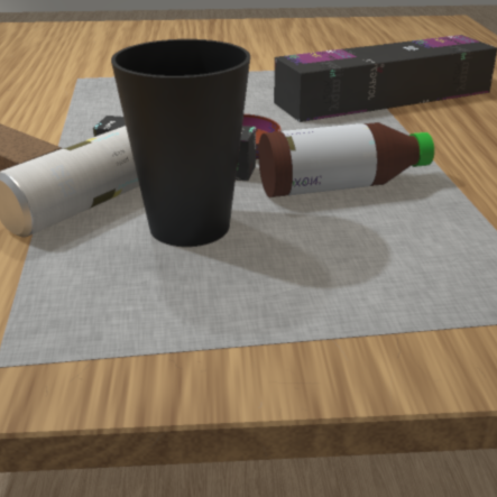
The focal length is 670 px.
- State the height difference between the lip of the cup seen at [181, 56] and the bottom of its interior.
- 5.3 inches.
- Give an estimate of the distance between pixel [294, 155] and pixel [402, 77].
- 10.8 inches.
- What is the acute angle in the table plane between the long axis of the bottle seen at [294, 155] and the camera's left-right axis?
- 14°.
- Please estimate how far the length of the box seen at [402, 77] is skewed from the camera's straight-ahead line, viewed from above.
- 67°.
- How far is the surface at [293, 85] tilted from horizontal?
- 90°.
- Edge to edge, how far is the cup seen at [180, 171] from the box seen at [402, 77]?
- 8.2 inches.
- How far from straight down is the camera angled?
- 58°.
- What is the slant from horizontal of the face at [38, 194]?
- 62°.
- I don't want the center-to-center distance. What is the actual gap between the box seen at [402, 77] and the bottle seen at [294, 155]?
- 5.1 inches.
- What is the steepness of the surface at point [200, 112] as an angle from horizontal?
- 83°.
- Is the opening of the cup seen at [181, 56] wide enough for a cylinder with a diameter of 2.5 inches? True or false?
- True.
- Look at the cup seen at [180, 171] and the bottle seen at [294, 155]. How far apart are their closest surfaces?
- 1.5 inches.
